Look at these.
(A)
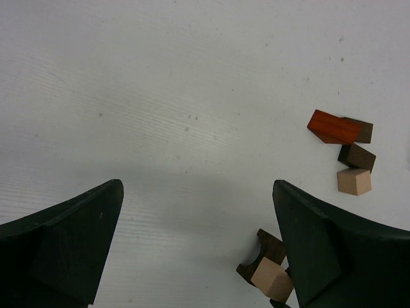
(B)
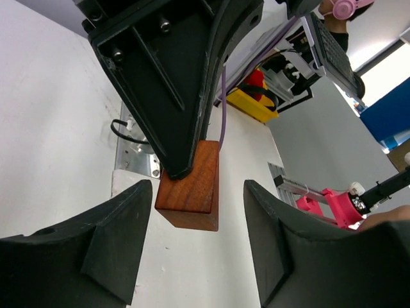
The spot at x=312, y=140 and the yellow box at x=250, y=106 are 167.3 cm apart.
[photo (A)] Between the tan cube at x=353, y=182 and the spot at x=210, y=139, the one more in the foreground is the spot at x=210, y=139.
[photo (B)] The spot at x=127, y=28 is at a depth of 13.7 cm.
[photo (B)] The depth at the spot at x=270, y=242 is 8.6 cm.
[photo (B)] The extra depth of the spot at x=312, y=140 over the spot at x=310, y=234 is 233.9 cm.
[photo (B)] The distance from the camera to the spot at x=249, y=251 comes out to 54.2 cm.
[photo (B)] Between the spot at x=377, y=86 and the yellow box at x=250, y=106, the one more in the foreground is the yellow box at x=250, y=106.
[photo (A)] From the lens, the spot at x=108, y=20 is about 23.0 cm away.
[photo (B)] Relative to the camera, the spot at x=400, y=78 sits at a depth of 251.8 cm.
